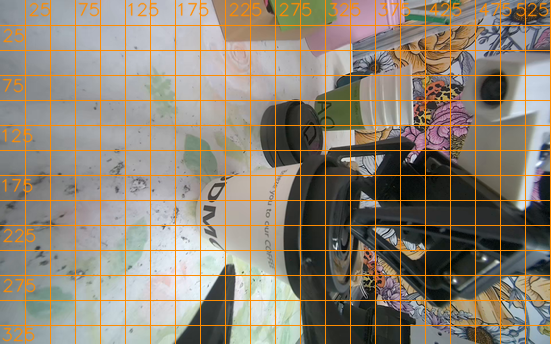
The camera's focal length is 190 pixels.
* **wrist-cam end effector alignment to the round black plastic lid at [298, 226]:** 0.017 m right / 0.014 m up
